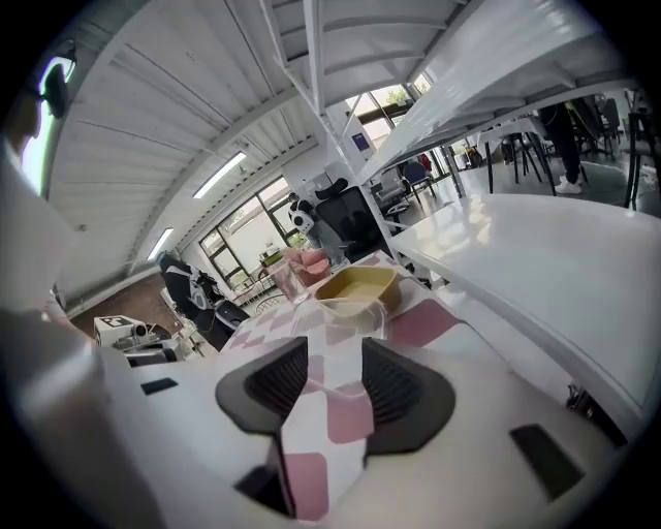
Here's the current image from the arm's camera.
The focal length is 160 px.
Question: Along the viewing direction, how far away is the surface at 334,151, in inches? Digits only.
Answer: 131.5

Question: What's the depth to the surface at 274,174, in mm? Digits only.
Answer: 3605

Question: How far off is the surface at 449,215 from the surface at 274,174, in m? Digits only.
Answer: 4.192

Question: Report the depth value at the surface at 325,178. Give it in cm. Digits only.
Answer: 326.9

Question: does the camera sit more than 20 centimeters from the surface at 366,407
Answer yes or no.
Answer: No

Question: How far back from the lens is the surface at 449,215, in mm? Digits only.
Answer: 622

